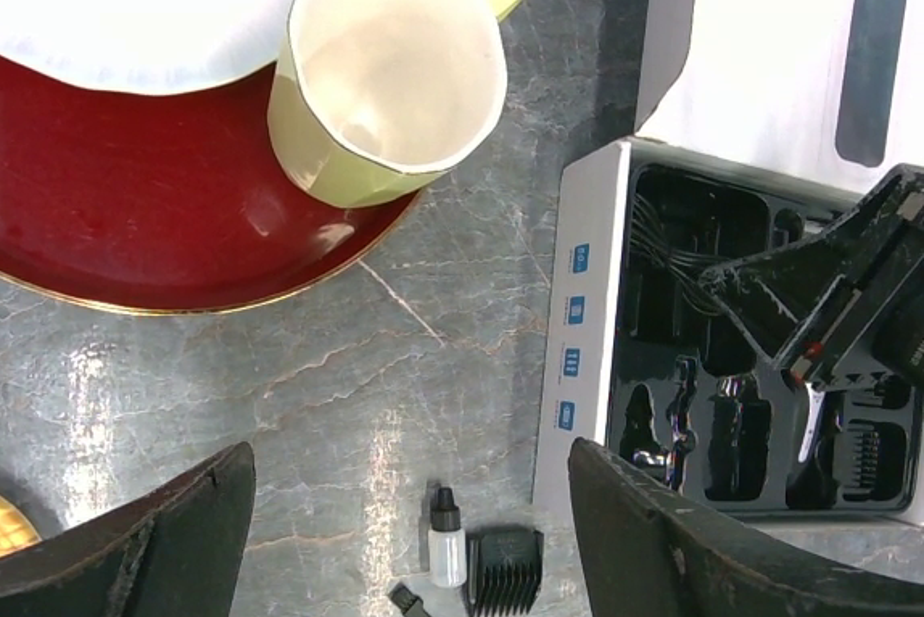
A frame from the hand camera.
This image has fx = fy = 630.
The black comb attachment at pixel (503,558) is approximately 45 millimetres in width.
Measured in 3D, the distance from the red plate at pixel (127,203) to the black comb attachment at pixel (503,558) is 275 millimetres.
